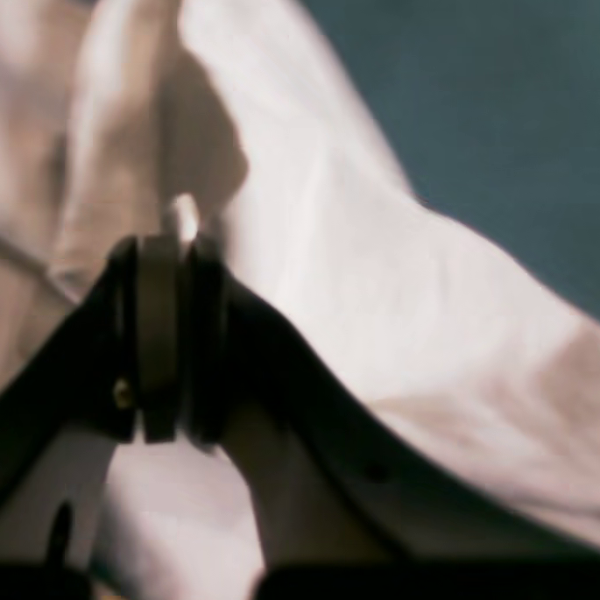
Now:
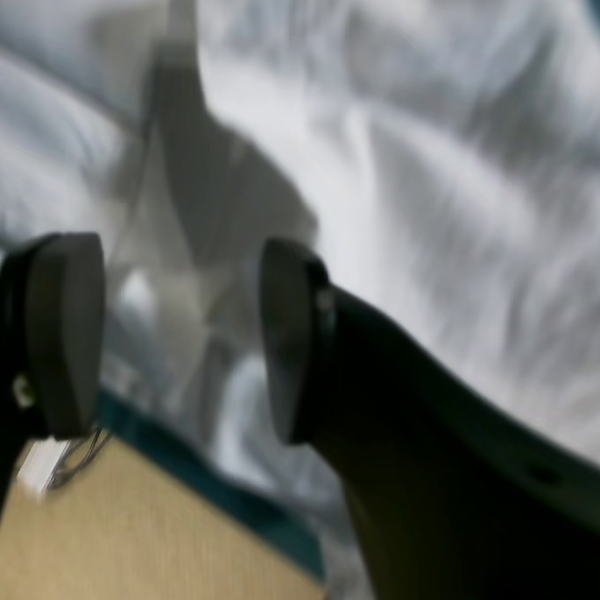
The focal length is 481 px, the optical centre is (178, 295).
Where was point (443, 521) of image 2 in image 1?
on the gripper
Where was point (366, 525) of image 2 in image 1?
on the gripper
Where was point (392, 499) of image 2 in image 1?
on the gripper
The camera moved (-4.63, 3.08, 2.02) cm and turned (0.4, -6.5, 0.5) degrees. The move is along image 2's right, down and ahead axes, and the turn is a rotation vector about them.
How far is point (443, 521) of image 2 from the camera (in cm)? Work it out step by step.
Same point in image 1: it moves with the camera, so can't triangulate
Depth ~ 6.1 cm
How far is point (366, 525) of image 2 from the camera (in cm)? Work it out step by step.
Same point in image 1: it moves with the camera, so can't triangulate
Depth ~ 7.9 cm
